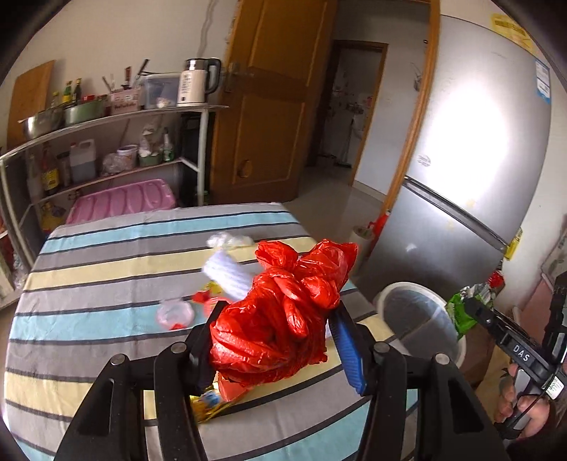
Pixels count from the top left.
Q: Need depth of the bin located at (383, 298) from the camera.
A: 39.0 cm
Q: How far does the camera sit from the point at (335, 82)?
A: 248.9 cm
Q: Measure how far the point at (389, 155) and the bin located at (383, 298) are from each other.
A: 225.7 cm
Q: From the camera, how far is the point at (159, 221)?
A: 39.2 cm
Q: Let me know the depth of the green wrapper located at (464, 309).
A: 16.7 cm
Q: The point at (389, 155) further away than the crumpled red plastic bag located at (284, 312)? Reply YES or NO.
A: YES
